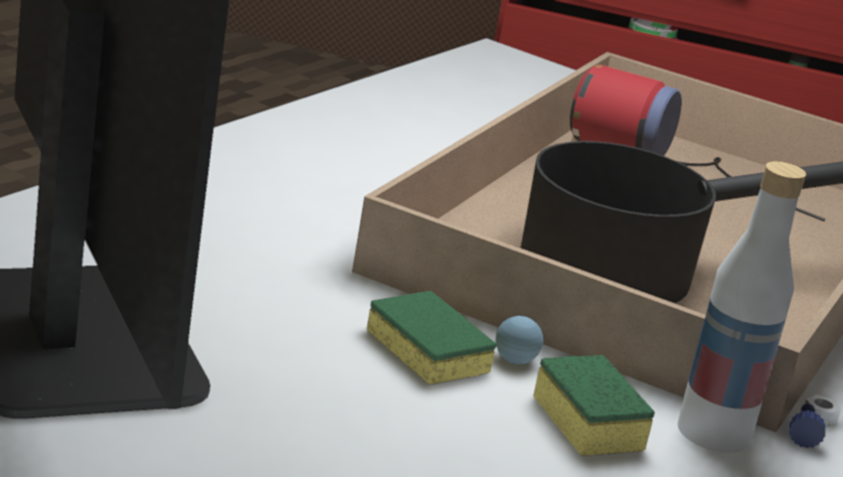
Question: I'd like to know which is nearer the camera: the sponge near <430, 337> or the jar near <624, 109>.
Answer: The sponge

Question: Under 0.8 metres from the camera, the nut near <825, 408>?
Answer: No

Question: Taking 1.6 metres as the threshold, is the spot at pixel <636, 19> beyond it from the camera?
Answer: Yes

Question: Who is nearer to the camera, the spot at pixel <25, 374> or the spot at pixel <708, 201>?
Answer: The spot at pixel <25, 374>

